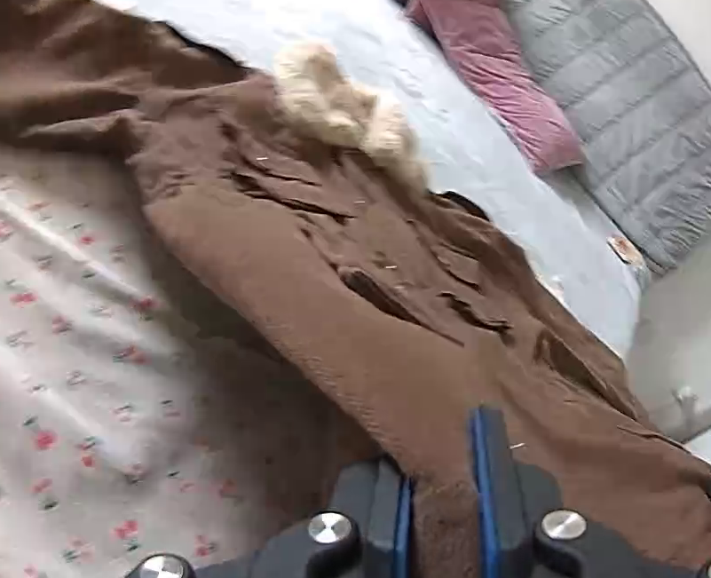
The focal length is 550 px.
- Nearer to camera: the spot at pixel [454, 45], or the spot at pixel [297, 186]?
A: the spot at pixel [297, 186] B: the spot at pixel [454, 45]
- A
- how far is the spot at pixel [49, 406] from the spot at pixel [694, 84] in real life
A: 3729 millimetres B: 7032 millimetres C: 1977 millimetres D: 1049 millimetres
- C
- Need to know if the spot at pixel [557, 19] is further from the camera than the spot at pixel [92, 425].
A: No B: Yes
- B
- Which one is farther, camera-wise: the spot at pixel [694, 84] or the spot at pixel [251, 398]?
A: the spot at pixel [694, 84] B: the spot at pixel [251, 398]
- A
- how far apart the spot at pixel [297, 186] and the spot at pixel [251, 398]
A: 251 millimetres B: 138 millimetres C: 76 millimetres
- A
